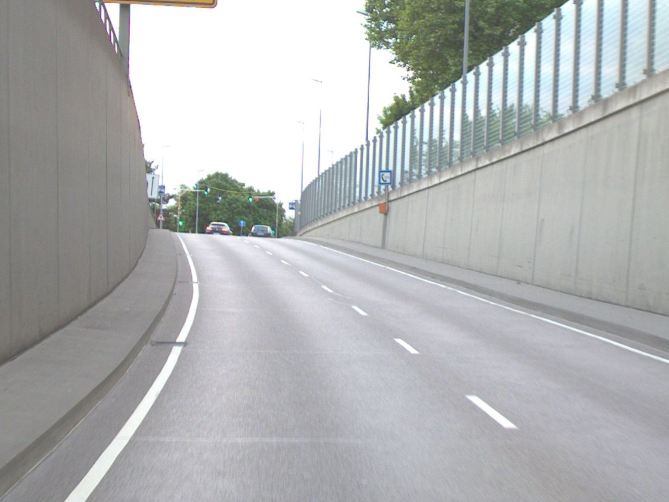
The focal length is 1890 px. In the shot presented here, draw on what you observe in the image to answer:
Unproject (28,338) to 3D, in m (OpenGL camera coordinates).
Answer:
(-3.15, -0.90, -19.47)

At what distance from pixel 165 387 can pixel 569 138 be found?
1006 inches

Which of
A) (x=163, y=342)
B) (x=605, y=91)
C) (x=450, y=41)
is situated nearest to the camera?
(x=163, y=342)

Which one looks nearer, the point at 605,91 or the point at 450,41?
the point at 605,91

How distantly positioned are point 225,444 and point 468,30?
189 feet

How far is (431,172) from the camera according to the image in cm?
6945

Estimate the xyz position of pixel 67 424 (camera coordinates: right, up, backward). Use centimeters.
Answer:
(-200, -129, -1421)

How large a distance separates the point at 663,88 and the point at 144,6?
47.0 feet

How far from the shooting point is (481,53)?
206 ft

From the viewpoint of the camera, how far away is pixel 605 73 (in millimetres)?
40745

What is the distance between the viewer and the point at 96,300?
2738 centimetres

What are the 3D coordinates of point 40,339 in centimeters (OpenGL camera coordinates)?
(-318, -95, -2050)

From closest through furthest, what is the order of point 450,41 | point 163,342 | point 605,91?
1. point 163,342
2. point 605,91
3. point 450,41

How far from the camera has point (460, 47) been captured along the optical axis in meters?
73.0

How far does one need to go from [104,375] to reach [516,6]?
5377 centimetres

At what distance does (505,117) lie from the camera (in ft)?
181

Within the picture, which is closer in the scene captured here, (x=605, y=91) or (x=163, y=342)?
(x=163, y=342)

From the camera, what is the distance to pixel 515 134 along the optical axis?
52.7 metres

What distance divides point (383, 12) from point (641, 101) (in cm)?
4346

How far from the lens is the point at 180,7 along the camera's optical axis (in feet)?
144

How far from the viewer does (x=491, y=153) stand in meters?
57.3

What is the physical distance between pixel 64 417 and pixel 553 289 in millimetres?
29995
